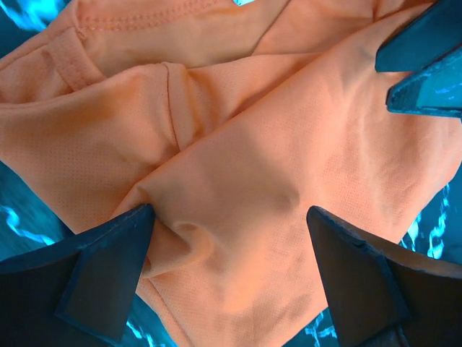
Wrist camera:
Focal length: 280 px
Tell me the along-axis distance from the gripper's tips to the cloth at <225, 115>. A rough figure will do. ~0.04 metres.
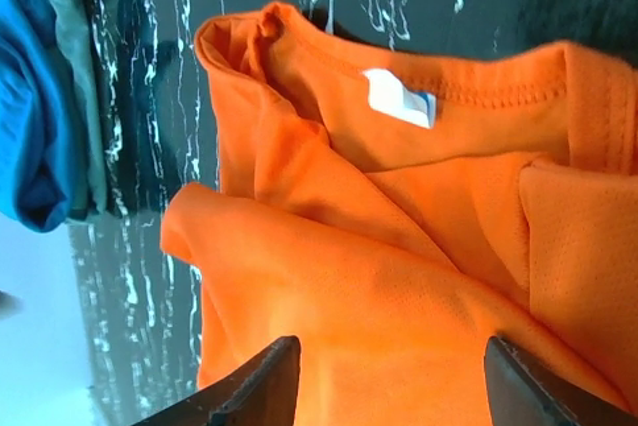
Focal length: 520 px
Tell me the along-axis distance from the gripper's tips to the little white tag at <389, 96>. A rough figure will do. ~0.07 metres.
